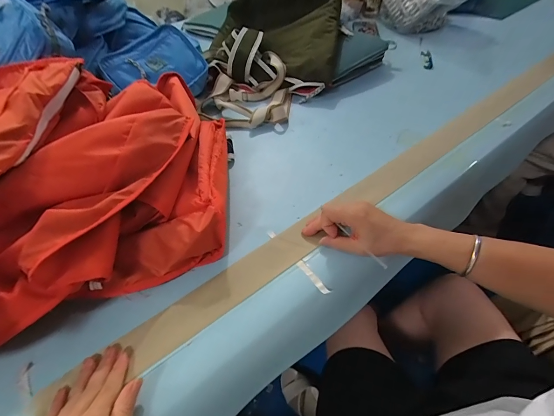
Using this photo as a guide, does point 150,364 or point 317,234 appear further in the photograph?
point 317,234

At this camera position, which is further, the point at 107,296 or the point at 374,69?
the point at 374,69

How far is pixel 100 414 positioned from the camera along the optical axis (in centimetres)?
28.5

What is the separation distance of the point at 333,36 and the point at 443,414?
729mm

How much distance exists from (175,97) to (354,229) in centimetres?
38.4

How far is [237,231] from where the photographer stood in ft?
1.56

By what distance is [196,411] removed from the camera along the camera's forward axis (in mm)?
346

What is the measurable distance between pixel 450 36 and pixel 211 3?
146.2cm

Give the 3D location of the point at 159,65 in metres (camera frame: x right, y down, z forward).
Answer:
(-0.259, -0.315, 0.656)

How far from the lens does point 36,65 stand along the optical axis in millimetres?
422

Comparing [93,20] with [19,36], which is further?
[93,20]

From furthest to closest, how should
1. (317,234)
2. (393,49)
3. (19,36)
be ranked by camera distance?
1. (393,49)
2. (19,36)
3. (317,234)

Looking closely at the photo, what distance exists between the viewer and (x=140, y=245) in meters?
0.40

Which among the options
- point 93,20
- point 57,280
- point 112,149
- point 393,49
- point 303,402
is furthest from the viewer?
point 303,402

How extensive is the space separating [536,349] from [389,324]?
0.28 m

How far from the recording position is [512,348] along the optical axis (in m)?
0.50

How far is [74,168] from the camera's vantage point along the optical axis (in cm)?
36.3

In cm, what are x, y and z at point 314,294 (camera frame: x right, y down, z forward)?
(5.0, 11.6, 39.6)

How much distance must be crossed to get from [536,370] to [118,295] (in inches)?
24.71

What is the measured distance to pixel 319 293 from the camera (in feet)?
1.30

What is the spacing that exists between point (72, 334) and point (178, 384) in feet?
0.52

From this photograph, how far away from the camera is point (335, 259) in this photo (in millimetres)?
425

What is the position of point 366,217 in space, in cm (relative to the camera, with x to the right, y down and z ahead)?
(11.9, 1.2, 39.6)
